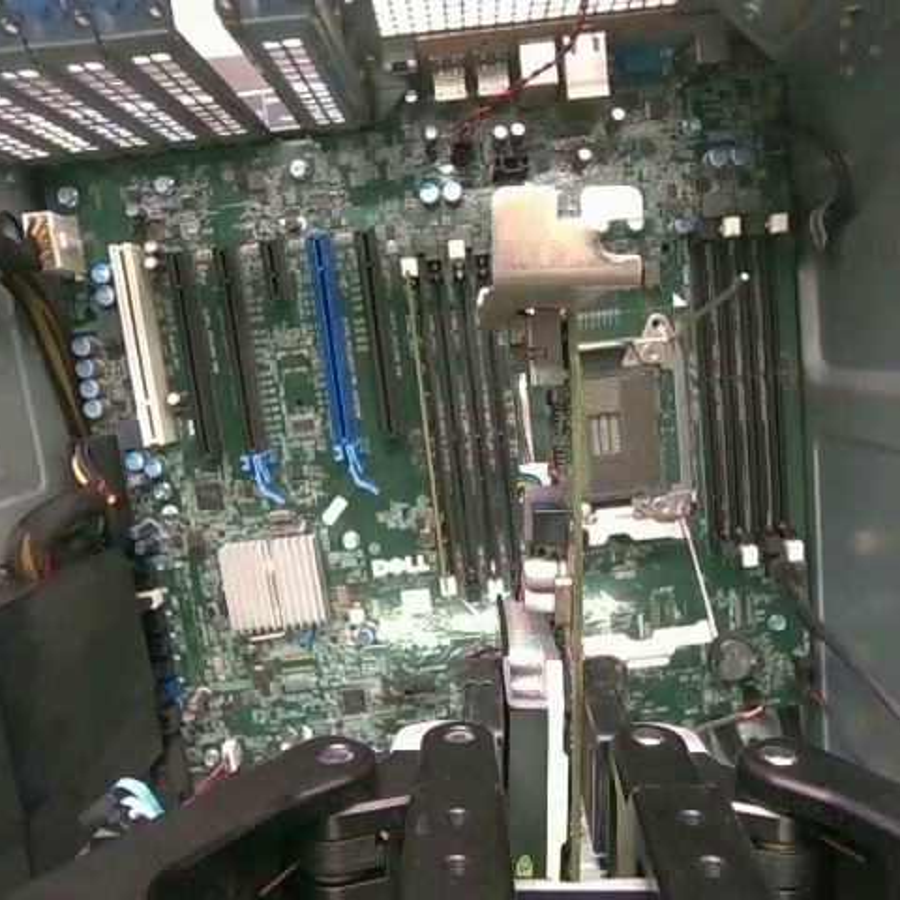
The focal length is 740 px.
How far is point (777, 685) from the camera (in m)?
0.356
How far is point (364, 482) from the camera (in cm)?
33.0
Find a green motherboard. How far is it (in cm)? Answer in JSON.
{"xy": [310, 488], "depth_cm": 33.6}
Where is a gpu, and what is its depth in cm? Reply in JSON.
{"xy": [539, 636], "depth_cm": 16.2}
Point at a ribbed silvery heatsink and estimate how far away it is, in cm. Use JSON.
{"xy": [270, 580], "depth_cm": 33.5}
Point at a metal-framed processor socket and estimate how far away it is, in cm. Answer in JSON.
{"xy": [619, 432], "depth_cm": 33.4}
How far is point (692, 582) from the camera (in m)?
0.347
